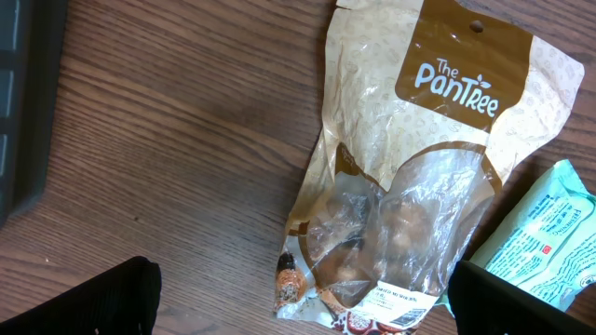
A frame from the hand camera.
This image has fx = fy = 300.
How far into the scene is point <118, 198>, counting from the camera? A rough figure will do.
~226 millimetres.
whether point <151, 294> is farther from the viewer than point <523, 67>
Return a boolean.
False
How far does the camera sit from point <459, 75>? A rough figure will do.
~157 millimetres.
Find the depth of point <511, 206>. A rough figure will do.
~208 millimetres.
